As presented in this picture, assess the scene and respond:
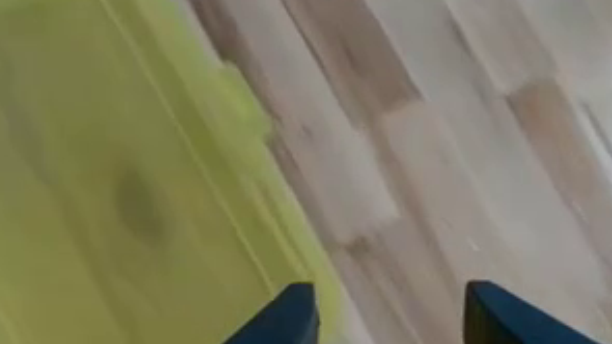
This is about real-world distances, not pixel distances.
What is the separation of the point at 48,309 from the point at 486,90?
0.245 m

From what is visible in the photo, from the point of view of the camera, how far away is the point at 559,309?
33.4 centimetres

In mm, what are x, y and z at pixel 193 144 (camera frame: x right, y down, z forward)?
(-51, -13, 316)

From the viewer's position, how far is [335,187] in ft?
1.073

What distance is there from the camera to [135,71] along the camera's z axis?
1.052 ft

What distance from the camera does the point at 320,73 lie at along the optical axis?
345mm

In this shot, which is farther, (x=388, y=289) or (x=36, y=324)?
(x=388, y=289)

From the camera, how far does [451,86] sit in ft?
1.190

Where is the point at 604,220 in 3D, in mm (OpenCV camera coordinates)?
(163, 27, 359)

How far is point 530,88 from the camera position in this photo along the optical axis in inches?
14.77

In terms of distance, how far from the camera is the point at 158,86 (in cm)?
32.1

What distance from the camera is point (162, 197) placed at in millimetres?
305

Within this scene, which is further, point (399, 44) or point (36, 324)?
point (399, 44)

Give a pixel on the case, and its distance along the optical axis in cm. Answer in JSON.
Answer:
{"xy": [54, 175], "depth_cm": 29.6}

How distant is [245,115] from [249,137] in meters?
0.012

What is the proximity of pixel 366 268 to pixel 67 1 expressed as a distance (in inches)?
7.42

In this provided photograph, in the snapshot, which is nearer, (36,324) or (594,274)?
(36,324)

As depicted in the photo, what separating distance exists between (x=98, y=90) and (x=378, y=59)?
0.141 meters
